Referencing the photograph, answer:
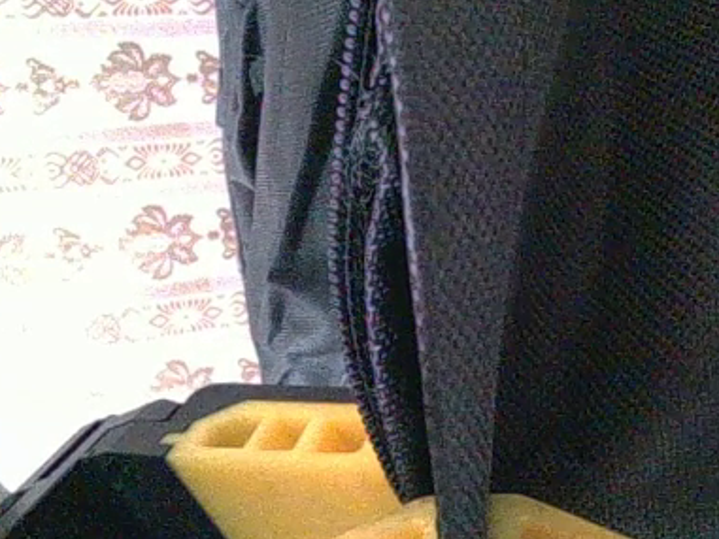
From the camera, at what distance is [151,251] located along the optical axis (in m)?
0.683

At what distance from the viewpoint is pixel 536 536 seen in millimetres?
78

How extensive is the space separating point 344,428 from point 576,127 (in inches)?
2.73

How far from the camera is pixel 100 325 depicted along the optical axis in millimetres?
678

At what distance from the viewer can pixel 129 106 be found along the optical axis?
2.186 ft

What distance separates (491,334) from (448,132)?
0.072 feet

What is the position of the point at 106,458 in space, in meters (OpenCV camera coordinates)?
(-0.050, 0.038, 0.155)

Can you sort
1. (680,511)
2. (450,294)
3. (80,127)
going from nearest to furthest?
(450,294) < (680,511) < (80,127)

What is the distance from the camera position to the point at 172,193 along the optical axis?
68.2cm

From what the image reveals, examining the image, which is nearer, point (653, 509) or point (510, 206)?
point (510, 206)

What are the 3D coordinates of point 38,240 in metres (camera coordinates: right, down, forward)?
(-0.267, -0.025, 0.659)

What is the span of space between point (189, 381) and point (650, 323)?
0.615m

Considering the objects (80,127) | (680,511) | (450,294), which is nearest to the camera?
(450,294)

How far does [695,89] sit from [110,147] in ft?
2.000

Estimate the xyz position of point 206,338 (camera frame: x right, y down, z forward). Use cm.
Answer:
(-13.7, 6.3, 70.1)

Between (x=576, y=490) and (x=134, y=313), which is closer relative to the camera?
(x=576, y=490)

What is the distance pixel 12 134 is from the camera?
646 mm

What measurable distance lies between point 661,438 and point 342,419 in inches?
2.30

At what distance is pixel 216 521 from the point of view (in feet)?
0.489

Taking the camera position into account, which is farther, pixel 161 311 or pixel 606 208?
pixel 161 311

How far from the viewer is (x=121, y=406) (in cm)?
68.6

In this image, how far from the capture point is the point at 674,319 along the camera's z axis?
12.7cm
